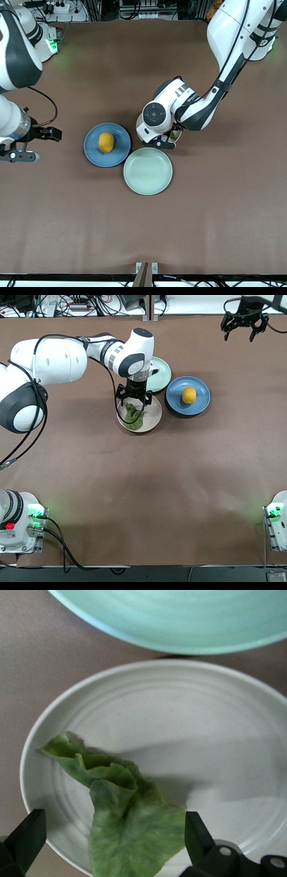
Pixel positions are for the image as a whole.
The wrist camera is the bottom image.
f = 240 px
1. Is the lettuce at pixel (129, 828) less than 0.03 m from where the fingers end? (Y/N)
Y
